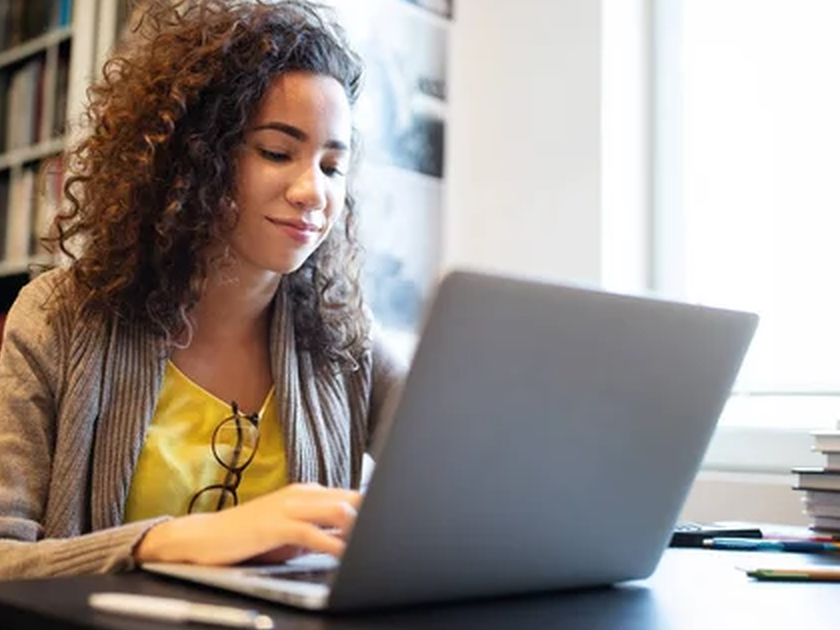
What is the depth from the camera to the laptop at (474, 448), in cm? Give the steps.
Edges: (146, 567), (755, 317)
Real size across the view ≈ 42.3 cm
Size in pixels = √((755 - 146)² + (567 - 317)²) = 658 px
Focal length ≈ 1070 px
Distance = focal length · real size / size in pixels = 1070 · 42.3 / 658 = 68.8 cm
